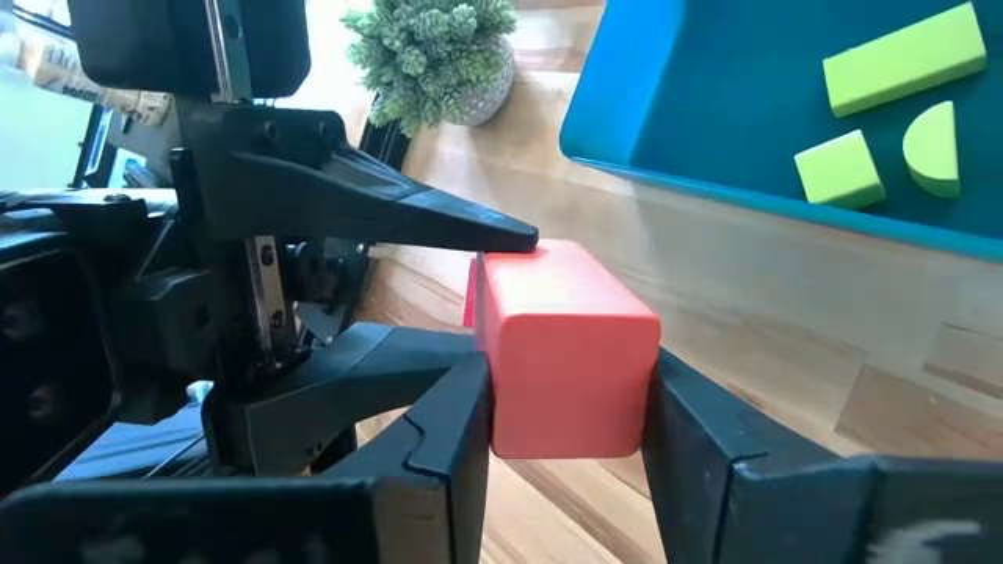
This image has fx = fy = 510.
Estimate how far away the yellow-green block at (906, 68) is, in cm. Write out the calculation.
Actual size ≈ 3.1 cm
Edge pixels: (893, 33), (916, 92)
Apparent size = sqrt((916 - 893)^2 + (92 - 33)^2) = 63 px
Distance from the camera = focal length * actual size / apparent size = 510 * 3.1 / 63 = 25.1 cm
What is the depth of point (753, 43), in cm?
31.5
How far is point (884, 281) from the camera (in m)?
0.253
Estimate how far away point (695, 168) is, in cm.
32.9
